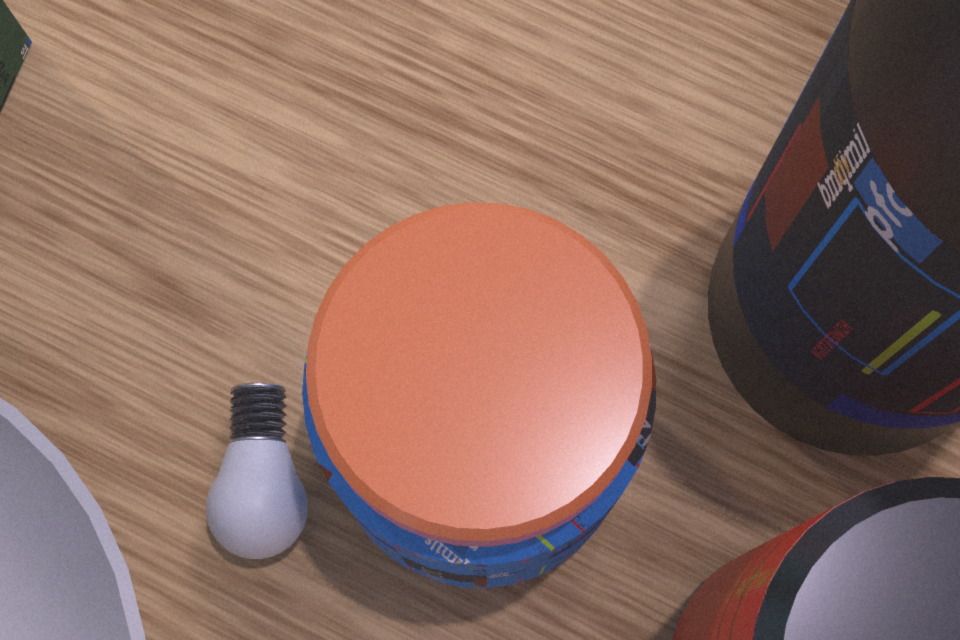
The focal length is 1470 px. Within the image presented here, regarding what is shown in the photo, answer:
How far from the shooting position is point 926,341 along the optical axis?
0.262 metres

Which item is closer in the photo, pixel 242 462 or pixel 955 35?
pixel 955 35

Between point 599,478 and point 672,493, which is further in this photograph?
point 672,493

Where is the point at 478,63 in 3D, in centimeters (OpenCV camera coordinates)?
(0.0, -6.8, 39.3)

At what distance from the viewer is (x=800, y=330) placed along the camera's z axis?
302 millimetres

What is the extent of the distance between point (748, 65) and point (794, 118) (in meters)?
0.120

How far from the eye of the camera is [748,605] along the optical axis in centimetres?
25.6

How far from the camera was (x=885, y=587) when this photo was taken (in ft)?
0.784

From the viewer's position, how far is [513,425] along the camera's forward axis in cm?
27.3

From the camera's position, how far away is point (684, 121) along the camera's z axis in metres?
0.389

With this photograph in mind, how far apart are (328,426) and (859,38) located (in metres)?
0.117

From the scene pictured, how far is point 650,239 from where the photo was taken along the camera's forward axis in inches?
15.00

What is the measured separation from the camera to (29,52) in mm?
394

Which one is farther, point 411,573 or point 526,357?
point 411,573

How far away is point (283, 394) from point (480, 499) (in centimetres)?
10.2

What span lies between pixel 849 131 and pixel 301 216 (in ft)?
0.598

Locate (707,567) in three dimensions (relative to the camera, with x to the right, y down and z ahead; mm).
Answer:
(56, 61, 361)
